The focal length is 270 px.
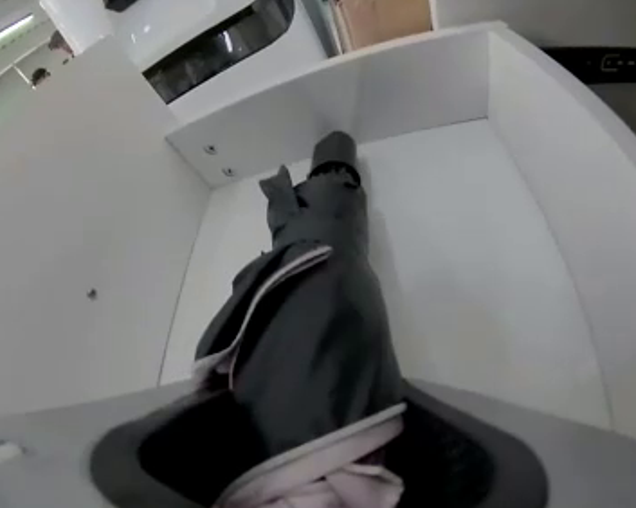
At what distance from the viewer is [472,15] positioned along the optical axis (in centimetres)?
15.3

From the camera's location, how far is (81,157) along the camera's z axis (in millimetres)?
155

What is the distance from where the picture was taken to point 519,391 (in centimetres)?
11.9

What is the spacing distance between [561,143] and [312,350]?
16.0 cm

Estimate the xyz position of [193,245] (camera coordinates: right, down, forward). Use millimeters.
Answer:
(-124, -7, 257)

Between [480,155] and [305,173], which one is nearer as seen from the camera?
[480,155]

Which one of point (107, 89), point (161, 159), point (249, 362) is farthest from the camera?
point (161, 159)

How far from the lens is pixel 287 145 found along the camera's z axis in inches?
9.51

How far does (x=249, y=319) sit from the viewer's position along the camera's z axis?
87 millimetres

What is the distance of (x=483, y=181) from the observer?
18.6 cm

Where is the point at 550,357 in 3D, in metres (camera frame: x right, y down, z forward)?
(0.130, 0.059, 0.121)

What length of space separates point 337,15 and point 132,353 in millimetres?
395

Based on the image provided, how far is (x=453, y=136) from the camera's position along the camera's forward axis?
213 millimetres

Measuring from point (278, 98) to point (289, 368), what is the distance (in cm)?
20.7

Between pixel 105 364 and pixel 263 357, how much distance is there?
156 mm

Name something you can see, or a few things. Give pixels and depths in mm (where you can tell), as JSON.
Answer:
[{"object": "drawer", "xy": [514, 254], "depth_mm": 154}, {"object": "umbrella", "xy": [314, 326]}]

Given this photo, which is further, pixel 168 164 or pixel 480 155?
pixel 168 164

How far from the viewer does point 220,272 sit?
8.96 inches
